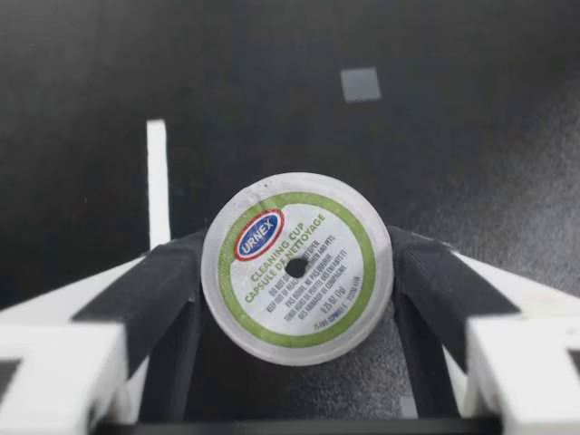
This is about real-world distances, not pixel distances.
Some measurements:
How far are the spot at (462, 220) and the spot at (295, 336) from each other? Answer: 0.166 meters
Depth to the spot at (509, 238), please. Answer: 0.257 meters
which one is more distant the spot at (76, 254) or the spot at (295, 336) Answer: the spot at (76, 254)
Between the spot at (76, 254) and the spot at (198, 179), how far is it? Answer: 0.062 meters
